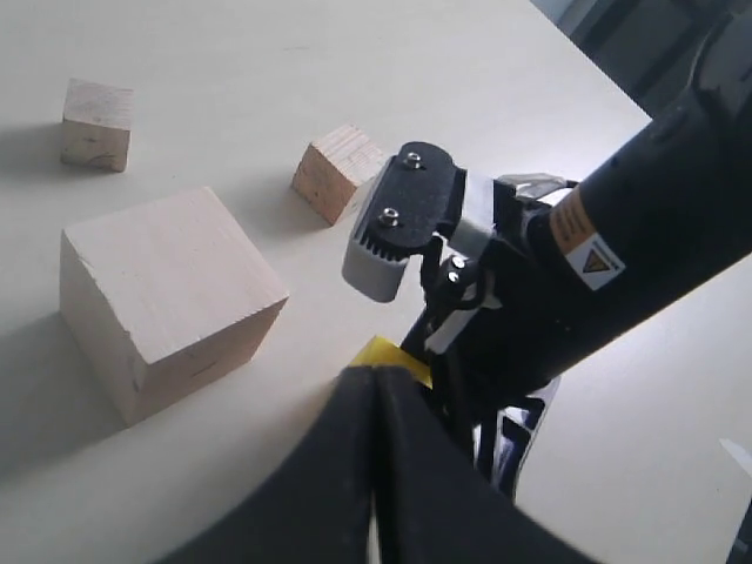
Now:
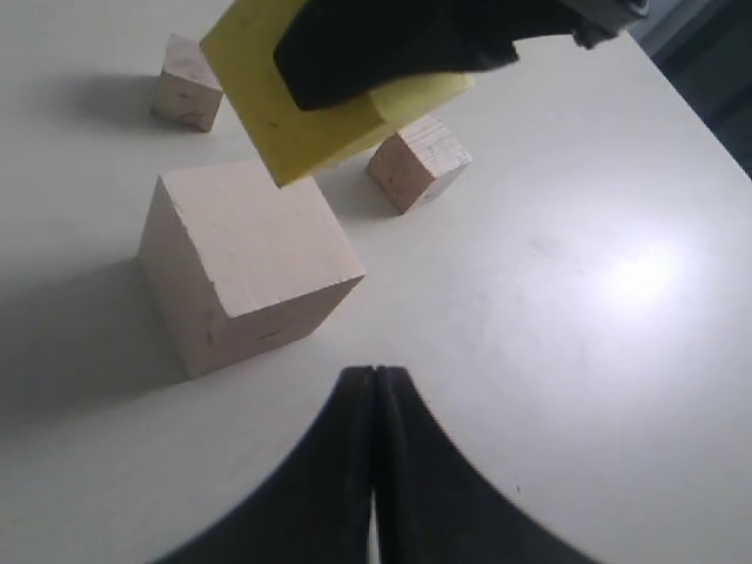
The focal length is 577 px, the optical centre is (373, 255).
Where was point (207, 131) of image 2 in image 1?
[121, 170]
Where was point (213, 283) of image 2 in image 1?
[128, 332]
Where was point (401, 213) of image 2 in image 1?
[330, 225]
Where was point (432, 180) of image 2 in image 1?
[355, 189]
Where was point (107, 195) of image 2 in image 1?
[21, 252]
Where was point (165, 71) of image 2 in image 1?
[66, 117]
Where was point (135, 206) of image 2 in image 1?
[52, 258]
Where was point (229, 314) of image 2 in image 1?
[148, 360]
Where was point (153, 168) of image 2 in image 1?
[67, 217]
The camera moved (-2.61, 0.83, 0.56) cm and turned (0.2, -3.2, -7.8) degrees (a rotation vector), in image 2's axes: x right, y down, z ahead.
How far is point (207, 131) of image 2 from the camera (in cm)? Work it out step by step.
Match in image 1: (121, 170)
Lens distortion: small
Without the rotation = (121, 170) rotated by (-0.2, 3.2, 7.8) degrees = (172, 143)
Parallax in x = 172 - 207 = -35 px
Pixels from centre = 172 - 373 = -201 px
Depth = (focal length * move right - pixels from centre * move ahead) / parallax = (577 * (-2.61) - (-201) * 0.56) / (-35) = (-1505.97 - (-112.56)) / (-35) = -1393.41 / (-35) = 39.8 cm
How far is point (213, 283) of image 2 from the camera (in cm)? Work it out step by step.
Match in image 1: (128, 332)
Lens distortion: small
Without the rotation = (128, 332) rotated by (-0.2, 3.2, 7.8) degrees = (157, 301)
Parallax in x = 157 - 213 = -56 px
Pixels from centre = 157 - 373 = -216 px
Depth = (focal length * move right - pixels from centre * move ahead) / parallax = (577 * (-2.61) - (-216) * 0.56) / (-56) = (-1505.97 - (-120.96)) / (-56) = -1385.01 / (-56) = 24.7 cm
